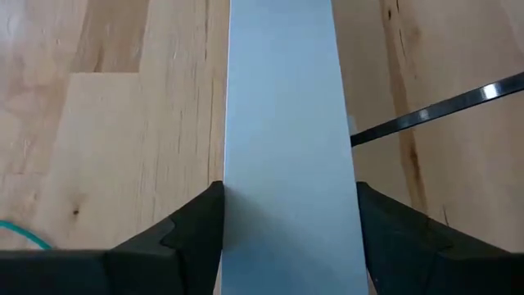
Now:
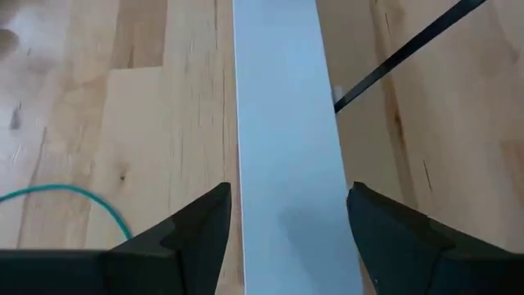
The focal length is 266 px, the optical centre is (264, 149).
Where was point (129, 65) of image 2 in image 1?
[96, 68]
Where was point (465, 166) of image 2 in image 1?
[490, 214]
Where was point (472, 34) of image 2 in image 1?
[493, 61]
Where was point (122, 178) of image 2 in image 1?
[75, 212]
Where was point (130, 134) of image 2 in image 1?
[91, 156]
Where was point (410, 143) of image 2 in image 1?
[428, 183]
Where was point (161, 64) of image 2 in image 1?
[136, 70]
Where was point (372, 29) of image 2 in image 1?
[386, 48]
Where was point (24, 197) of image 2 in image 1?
out of view
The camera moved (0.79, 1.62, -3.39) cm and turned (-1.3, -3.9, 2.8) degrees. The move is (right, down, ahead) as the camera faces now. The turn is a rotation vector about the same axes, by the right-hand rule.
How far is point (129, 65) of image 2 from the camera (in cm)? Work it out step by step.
Match in image 1: (96, 68)
Lens distortion: small
Corrected for the turn = (96, 68) rotated by (1.3, 3.9, -2.8) degrees = (116, 72)
Parallax in x = 116 − 129 = -13 px
Pixels from centre = 116 − 264 = -148 px
Depth = (focal length × move right − pixels from centre × move ahead) ÷ parallax = (266 × 0.79 − (-148) × (-3.39)) ÷ (-13) = (210.14 − 501.72) ÷ (-13) = -291.58 ÷ (-13) = 22.4 cm
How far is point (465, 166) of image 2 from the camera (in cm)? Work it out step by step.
Match in image 1: (490, 214)
Lens distortion: small
Corrected for the turn = (490, 214) rotated by (1.3, 3.9, -2.8) degrees = (525, 199)
Parallax in x = 525 − 465 = 60 px
Pixels from centre = 525 − 264 = 261 px
Depth = (focal length × move right − pixels from centre × move ahead) ÷ parallax = (266 × 0.79 − 261 × (-3.39)) ÷ 60 = (210.14 − (-884.79)) ÷ 60 = 1094.93 ÷ 60 = 18.2 cm
